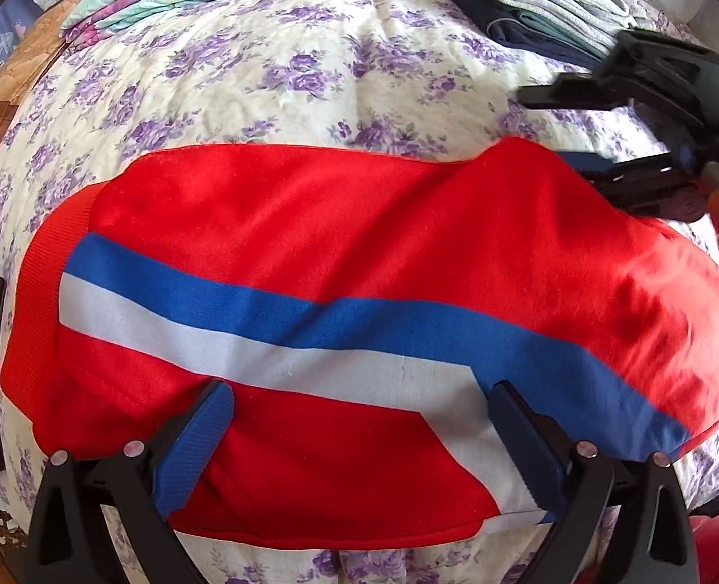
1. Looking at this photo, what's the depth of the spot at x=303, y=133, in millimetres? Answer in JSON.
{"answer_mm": 141}
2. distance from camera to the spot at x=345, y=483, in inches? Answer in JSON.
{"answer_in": 3.6}
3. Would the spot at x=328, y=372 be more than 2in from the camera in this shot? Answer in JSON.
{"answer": true}
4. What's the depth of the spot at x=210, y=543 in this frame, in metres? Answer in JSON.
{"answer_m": 0.086}
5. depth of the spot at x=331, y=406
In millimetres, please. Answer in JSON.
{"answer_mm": 101}
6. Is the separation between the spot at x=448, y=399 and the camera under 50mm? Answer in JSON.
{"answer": false}
